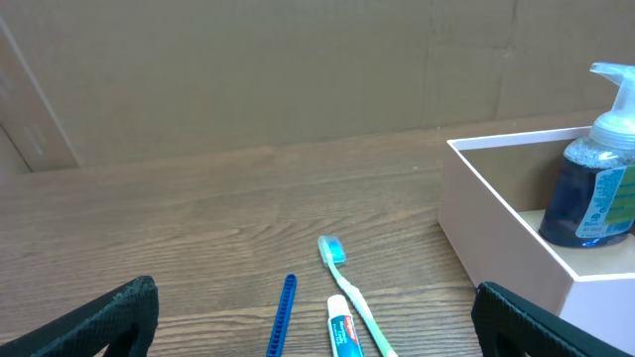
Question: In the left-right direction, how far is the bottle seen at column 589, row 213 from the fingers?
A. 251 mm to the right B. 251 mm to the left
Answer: A

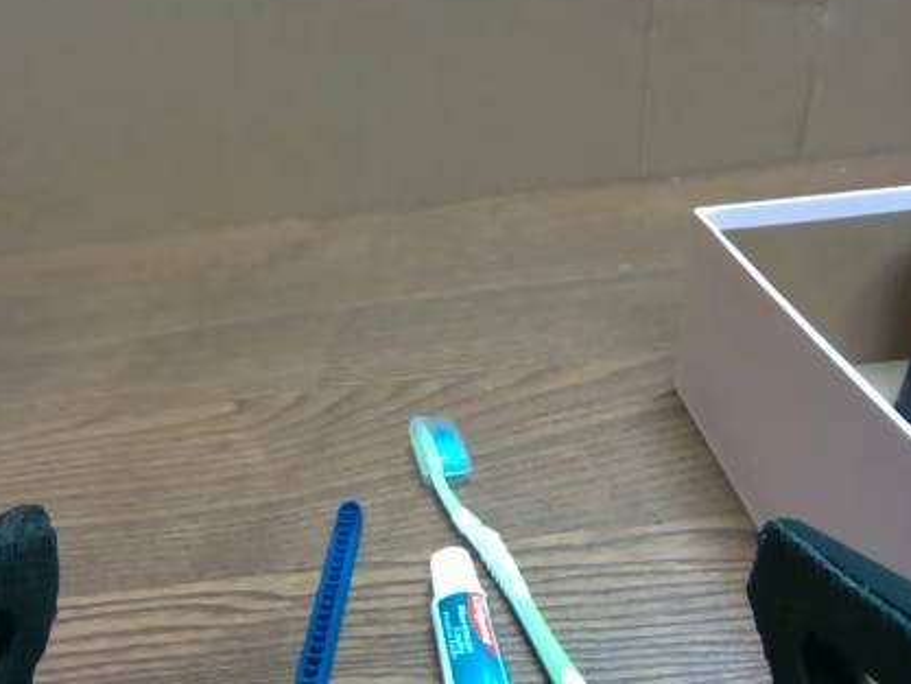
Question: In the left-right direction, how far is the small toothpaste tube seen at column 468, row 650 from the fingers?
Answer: 20 mm to the right.

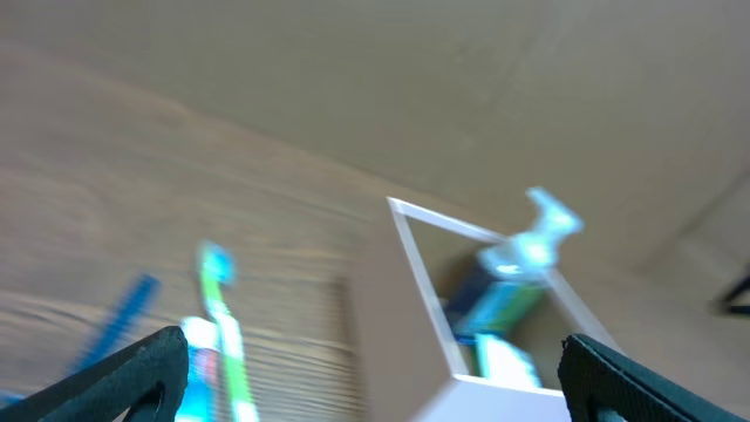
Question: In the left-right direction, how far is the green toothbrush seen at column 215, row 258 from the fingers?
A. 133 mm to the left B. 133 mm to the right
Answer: A

